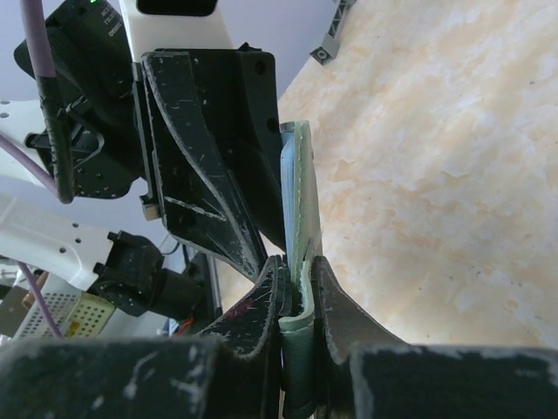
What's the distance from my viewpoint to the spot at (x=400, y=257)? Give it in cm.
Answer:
About 30.0 cm from the camera.
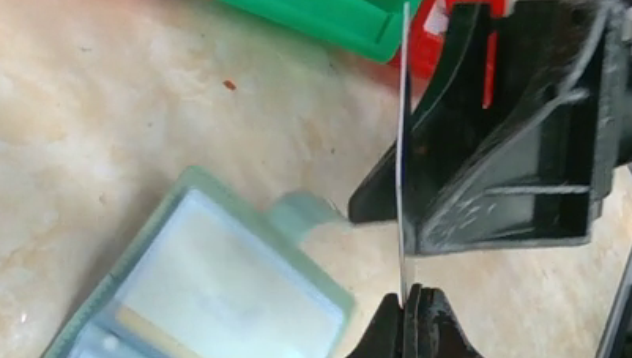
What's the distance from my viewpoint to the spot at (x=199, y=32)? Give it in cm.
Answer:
About 36.2 cm from the camera.
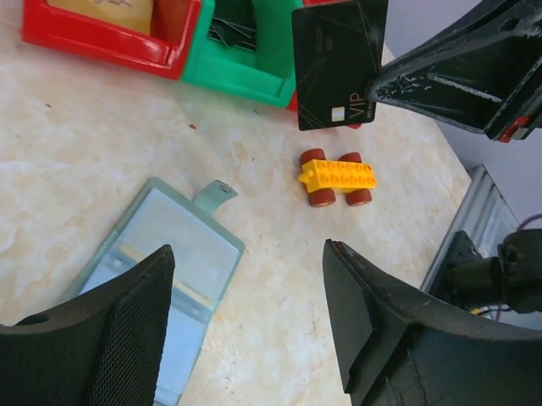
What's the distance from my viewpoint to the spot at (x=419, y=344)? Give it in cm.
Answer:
About 7.0 cm from the camera.
